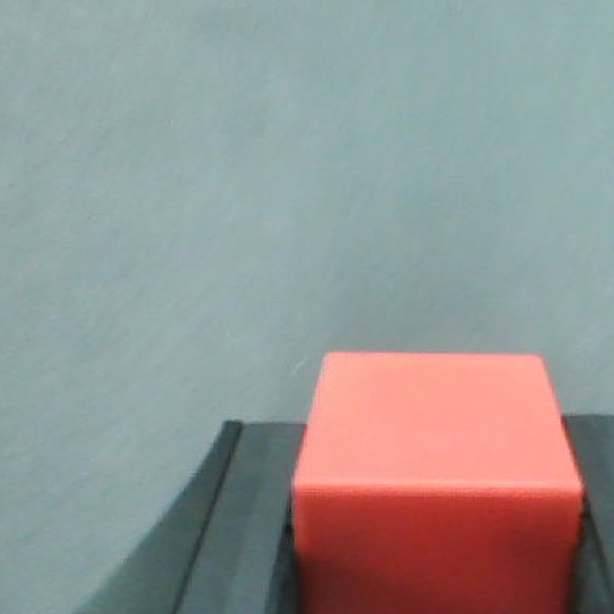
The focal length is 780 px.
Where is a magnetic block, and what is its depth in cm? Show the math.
Position in the image: (440, 486)
Edges: (293, 508), (579, 508)
Span in pixels = 579 - 293 = 286 px
Actual span ≈ 3.3 cm
Depth = focal length · actual span / span in pixels = 780 · 3.3 / 286 = 9.0 cm
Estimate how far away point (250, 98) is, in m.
0.400
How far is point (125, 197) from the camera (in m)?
0.361
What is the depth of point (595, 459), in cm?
9.9
